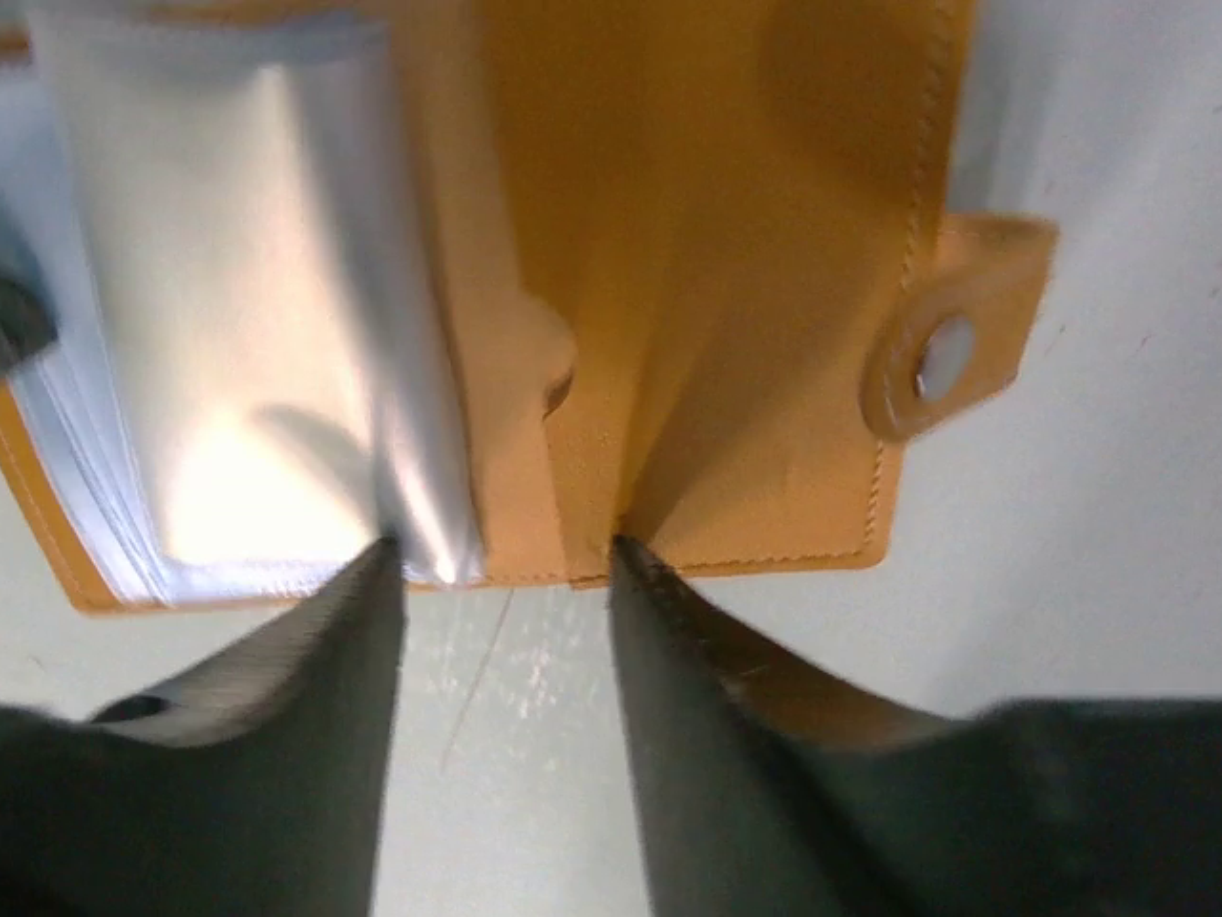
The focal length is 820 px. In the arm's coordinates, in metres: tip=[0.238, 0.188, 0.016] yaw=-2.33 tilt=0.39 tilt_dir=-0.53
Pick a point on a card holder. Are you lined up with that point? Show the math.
Card holder: pixel (707, 268)
Spot straight below the gripper: (507, 549)
Offset right in the picture ≈ 0.030 m
Offset up in the picture ≈ 0.054 m
Picture right, in the arm's axes = (cos(yaw), sin(yaw)) = (cos(-2.33), sin(-2.33)) = (-0.688, -0.725)
Picture up, in the arm's axes = (-sin(yaw), cos(yaw)) = (0.725, -0.688)
Move = offset right × picture right + offset up × picture up = 0.030 × (-0.688, -0.725) + 0.054 × (0.725, -0.688) = (0.019, -0.059) m
Target = tip + move = (0.238, 0.188) + (0.019, -0.059) = (0.257, 0.129) m
Distance to move = √(0.019² + (-0.059)²) = 0.062 m
Lined up (within 0.02 m)? 0.062 ≥ 0.02, so no
